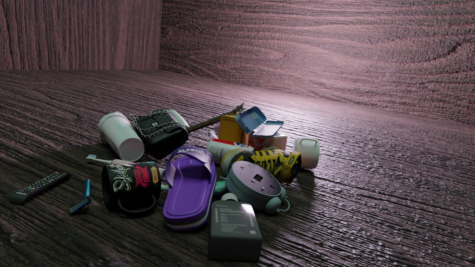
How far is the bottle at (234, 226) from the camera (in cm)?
62.3
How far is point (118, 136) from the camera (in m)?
0.936
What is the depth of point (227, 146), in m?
0.930
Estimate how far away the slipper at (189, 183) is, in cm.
71.3
